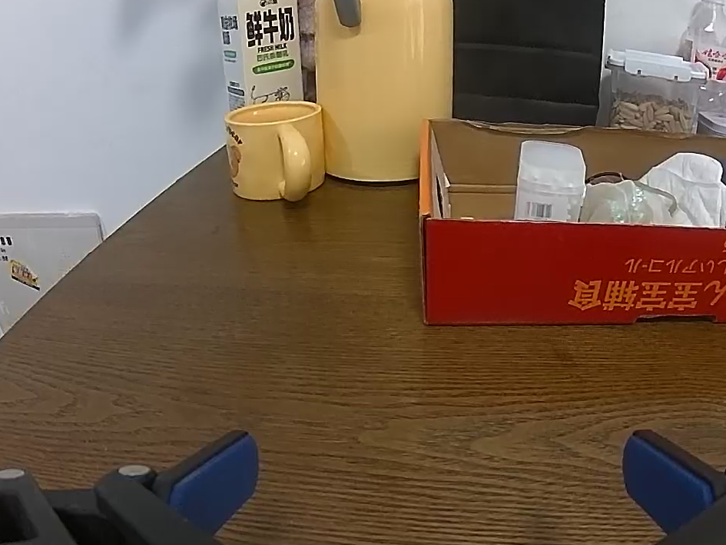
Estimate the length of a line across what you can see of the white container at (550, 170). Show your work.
Actual span ≈ 4.3 cm
Edges: (518, 179), (585, 183)
Span in pixels = √((585 − 518)² + (183 − 179)²) = 67 px
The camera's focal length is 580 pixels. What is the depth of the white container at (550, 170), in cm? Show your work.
Depth = focal length × actual span / span in pixels = 580 × 4.3 / 67 = 37.2 cm
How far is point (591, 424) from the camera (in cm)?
27.4
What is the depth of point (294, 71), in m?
0.608
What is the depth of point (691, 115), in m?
0.597
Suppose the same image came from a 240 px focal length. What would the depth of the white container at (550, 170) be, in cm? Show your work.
Depth = focal length × actual span / span in pixels = 240 × 4.3 / 67 = 15.4 cm
